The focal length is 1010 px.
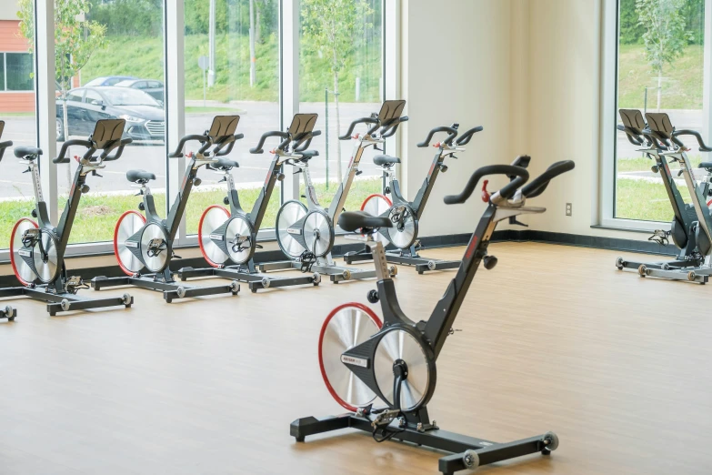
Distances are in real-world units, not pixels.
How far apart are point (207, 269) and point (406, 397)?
4.78 m

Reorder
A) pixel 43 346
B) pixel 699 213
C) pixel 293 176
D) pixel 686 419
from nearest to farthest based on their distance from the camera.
1. pixel 686 419
2. pixel 43 346
3. pixel 699 213
4. pixel 293 176

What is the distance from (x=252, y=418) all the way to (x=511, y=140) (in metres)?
7.46

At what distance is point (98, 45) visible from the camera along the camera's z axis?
8609mm

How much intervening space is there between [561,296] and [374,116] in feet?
7.42

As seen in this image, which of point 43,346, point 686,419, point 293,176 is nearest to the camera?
point 686,419

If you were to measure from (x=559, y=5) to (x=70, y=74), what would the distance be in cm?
521

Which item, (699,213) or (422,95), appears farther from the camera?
(422,95)

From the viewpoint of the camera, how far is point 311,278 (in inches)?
318

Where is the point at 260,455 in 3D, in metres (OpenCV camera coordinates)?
(-0.36, 0.82, 3.79)

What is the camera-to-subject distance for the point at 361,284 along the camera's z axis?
8172mm

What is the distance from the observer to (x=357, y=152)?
339 inches

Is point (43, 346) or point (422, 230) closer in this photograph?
point (43, 346)

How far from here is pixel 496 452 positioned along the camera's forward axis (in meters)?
3.57

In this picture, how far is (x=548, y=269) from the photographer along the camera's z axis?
897 centimetres

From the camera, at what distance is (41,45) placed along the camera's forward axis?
8.12 metres

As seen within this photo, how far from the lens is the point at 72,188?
7.27m

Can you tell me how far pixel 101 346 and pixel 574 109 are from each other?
6398 mm

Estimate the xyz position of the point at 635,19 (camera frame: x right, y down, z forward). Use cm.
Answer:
(284, -221, 1022)

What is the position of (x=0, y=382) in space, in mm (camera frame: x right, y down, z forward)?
(-1738, 709, 4918)

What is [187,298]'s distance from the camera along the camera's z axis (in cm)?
755

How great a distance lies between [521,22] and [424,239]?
2.65 m

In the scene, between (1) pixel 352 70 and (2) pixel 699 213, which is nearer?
(2) pixel 699 213
